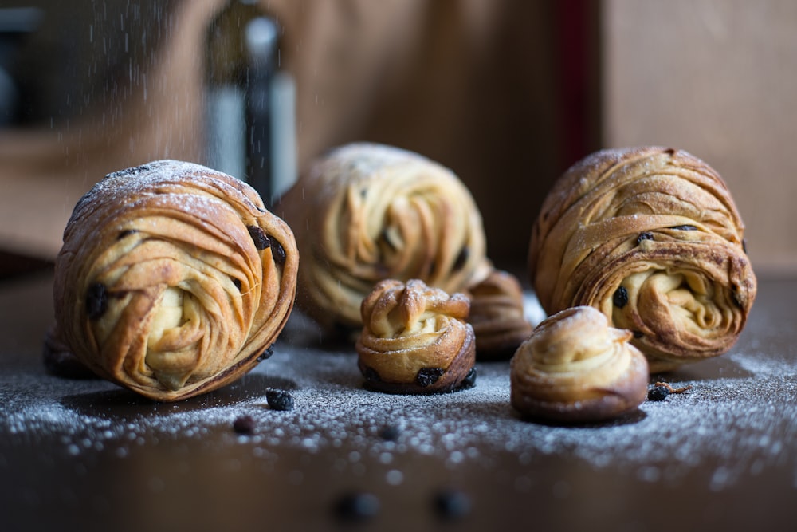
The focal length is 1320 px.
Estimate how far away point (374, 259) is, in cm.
61.4
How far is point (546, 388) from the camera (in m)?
0.455
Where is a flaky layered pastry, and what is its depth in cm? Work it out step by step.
Position in the image: (174, 280)
Edge pixels: (56, 313), (293, 244)
Size in the image = √((293 − 56)² + (313 − 244)²) = 247 px
Real size ≈ 9.0 cm
Depth = focal length × real size / size in the image = 1320 × 9.0 / 247 = 48.1 cm
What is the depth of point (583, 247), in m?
0.519
